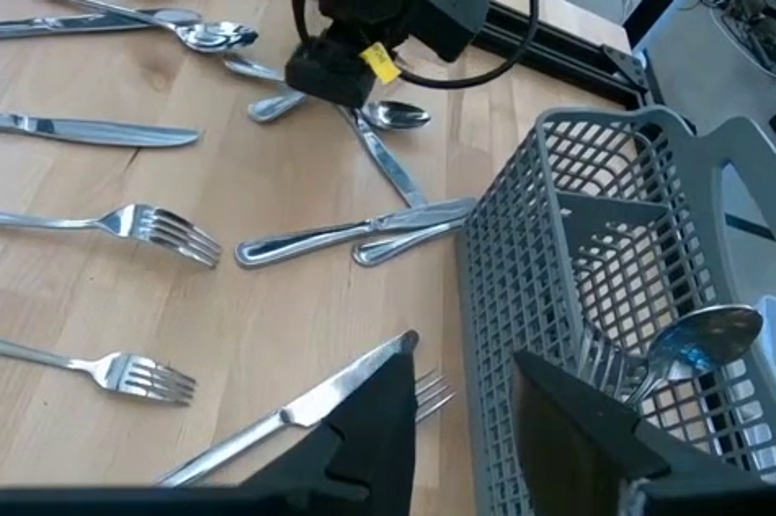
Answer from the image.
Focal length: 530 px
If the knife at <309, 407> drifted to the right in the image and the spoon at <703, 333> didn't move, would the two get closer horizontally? Yes
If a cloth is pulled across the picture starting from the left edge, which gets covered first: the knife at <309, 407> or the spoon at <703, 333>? The knife
